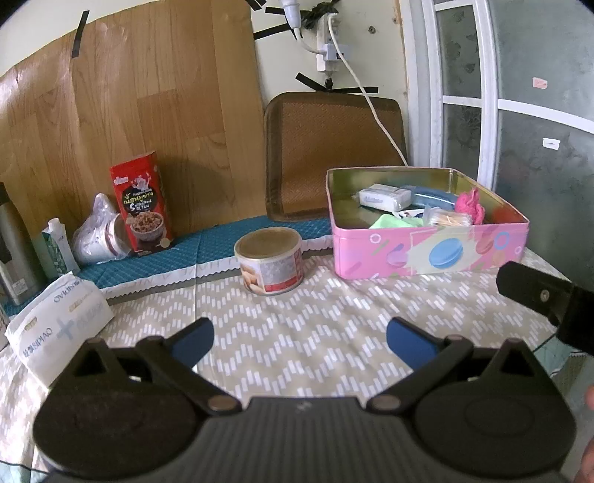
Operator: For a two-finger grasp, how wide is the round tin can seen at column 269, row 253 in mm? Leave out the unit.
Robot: 76
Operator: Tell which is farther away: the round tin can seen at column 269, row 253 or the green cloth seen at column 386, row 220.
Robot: green cloth
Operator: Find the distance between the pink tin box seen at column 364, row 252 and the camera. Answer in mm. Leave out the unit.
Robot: 324
